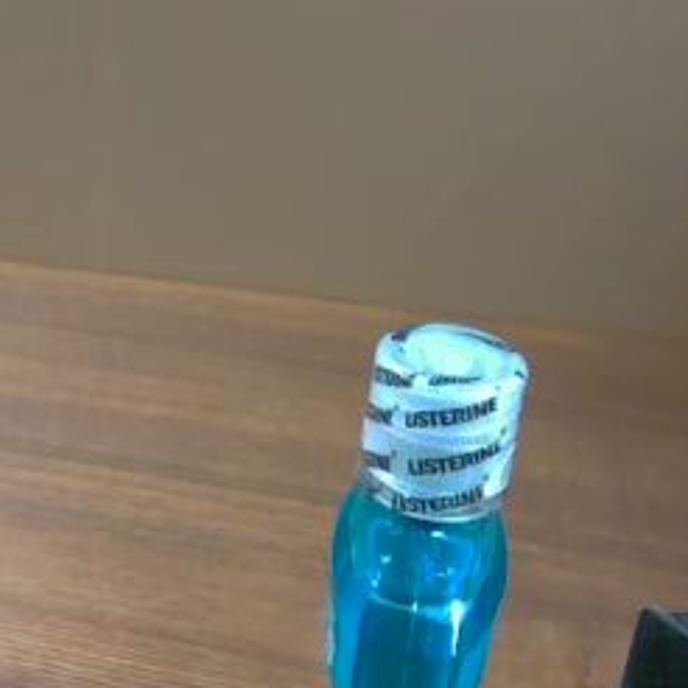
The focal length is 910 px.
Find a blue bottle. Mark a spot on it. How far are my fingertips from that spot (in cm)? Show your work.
Where the fingertips would meet: at (213, 649), depth ~ 9.5 cm
Blue bottle: at (420, 560), depth ~ 18.0 cm
Ahead = object depth - fingertip depth = 18.0 - 9.5 = 8.5 cm
Right of the fingertips ~ 4.1 cm
Down from the fingertips ~ 1.4 cm
Distance = sqrt(ahead**2 + right**2 + down**2) = sqrt(8.5**2 + 4.1**2 + 1.4**2) = 9.5 cm
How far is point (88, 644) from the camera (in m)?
0.34
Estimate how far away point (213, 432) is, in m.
0.47
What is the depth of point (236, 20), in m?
0.56
